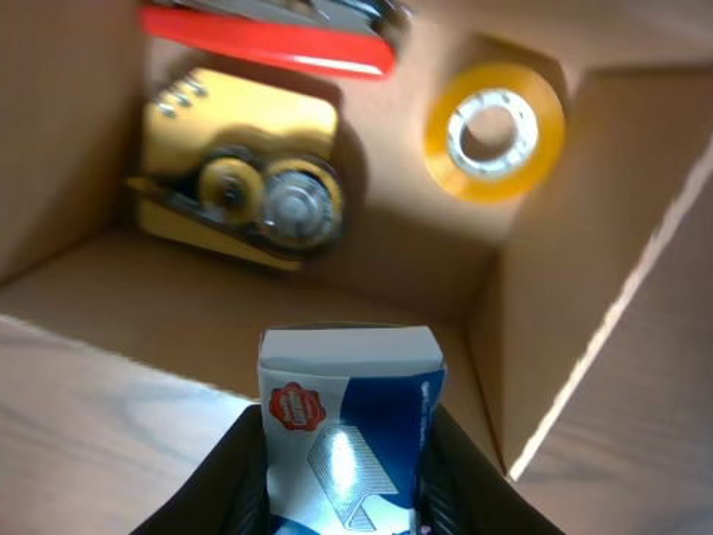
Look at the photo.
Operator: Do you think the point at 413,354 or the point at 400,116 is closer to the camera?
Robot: the point at 413,354
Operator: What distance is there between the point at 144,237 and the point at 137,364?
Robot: about 9 cm
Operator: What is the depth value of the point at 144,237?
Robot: about 23 cm
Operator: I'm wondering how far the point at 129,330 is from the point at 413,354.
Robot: about 12 cm
